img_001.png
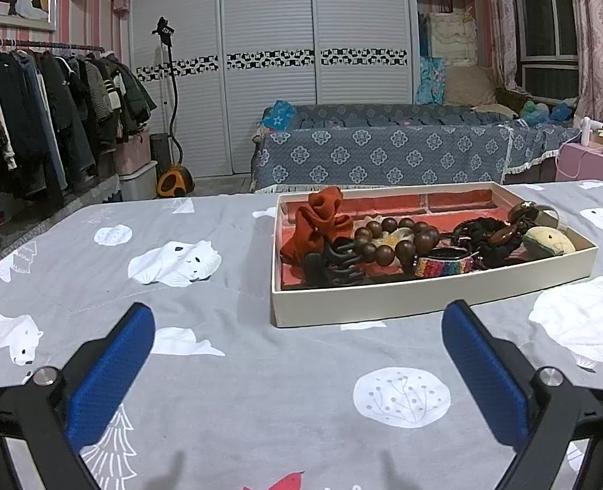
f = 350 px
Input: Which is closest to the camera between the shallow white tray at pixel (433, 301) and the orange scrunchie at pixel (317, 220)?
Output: The shallow white tray.
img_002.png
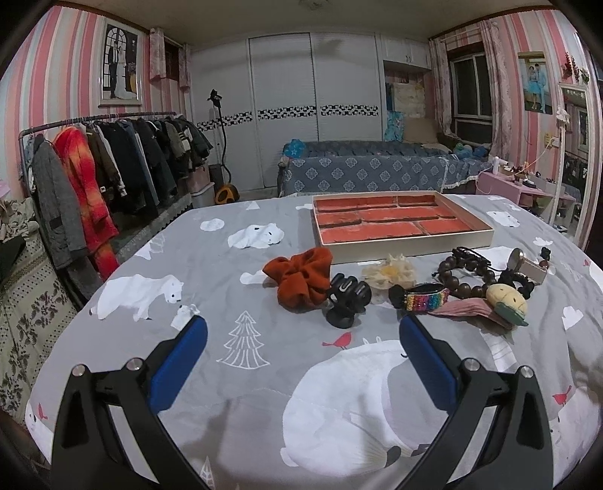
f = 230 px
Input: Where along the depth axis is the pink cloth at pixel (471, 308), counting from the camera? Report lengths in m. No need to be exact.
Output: Around 0.2m.
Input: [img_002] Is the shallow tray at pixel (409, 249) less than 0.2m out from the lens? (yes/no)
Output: No.
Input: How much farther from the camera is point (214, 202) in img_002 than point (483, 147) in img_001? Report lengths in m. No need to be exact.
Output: 1.5m.
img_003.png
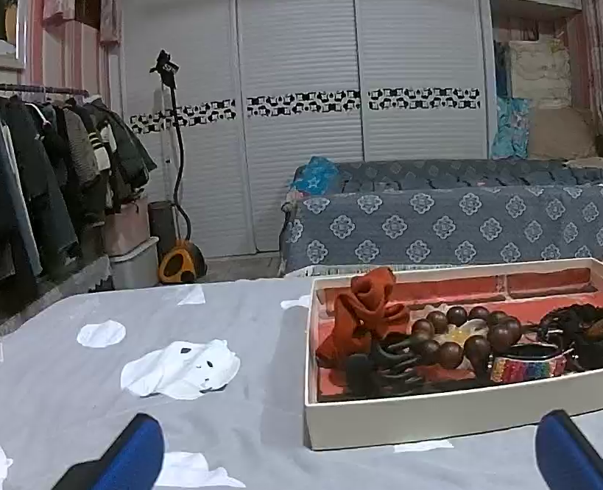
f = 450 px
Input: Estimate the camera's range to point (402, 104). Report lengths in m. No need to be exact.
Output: Around 3.4m.
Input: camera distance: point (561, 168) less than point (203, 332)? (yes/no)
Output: No.
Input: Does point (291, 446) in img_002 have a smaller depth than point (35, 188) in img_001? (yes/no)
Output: Yes.
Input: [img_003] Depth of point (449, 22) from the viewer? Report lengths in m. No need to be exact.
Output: Around 3.2m.
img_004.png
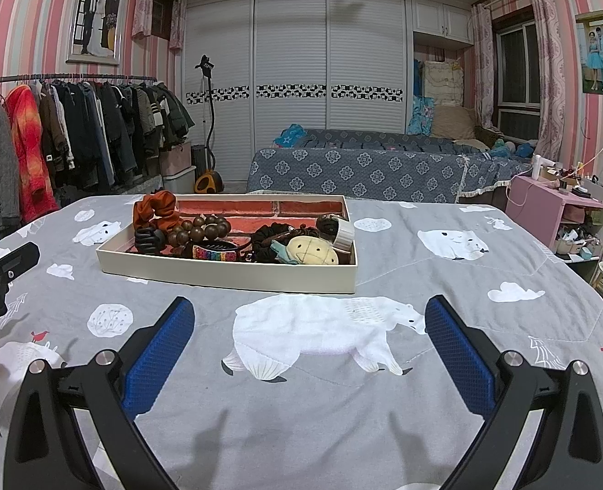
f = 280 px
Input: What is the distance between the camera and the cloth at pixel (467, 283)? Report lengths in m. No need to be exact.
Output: Around 0.3m.
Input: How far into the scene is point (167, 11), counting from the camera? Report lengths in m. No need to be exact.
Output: Around 2.3m.
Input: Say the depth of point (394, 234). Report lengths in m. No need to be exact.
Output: Around 0.4m.
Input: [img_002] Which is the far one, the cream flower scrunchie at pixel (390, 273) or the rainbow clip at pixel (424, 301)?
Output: The cream flower scrunchie.
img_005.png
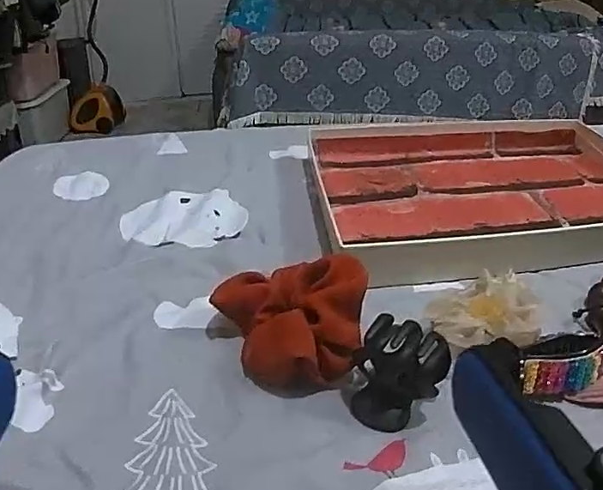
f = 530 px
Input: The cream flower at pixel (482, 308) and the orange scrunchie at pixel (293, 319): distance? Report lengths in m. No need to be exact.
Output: Around 0.1m.
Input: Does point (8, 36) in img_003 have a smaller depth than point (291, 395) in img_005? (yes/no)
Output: No.
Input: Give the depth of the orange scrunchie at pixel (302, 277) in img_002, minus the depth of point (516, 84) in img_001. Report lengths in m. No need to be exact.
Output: -2.5m.
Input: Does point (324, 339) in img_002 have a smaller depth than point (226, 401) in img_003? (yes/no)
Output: Yes.
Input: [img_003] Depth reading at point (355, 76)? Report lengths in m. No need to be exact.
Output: Around 3.3m.
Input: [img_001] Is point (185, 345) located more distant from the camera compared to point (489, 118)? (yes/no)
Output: No.
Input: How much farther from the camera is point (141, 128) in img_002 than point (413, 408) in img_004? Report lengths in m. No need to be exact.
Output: 1.1m.
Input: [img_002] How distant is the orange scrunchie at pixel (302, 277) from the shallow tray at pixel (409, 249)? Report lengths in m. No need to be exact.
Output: Around 0.2m.
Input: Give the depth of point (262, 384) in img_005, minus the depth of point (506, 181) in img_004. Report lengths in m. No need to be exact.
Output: -1.1m.
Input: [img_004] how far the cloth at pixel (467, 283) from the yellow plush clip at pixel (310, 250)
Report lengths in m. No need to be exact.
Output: Around 0.2m.
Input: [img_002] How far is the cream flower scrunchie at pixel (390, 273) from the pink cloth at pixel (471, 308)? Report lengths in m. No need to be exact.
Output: Around 0.1m.
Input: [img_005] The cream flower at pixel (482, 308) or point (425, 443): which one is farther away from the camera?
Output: The cream flower at pixel (482, 308).
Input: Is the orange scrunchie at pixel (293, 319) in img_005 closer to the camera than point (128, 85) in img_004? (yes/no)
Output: Yes.
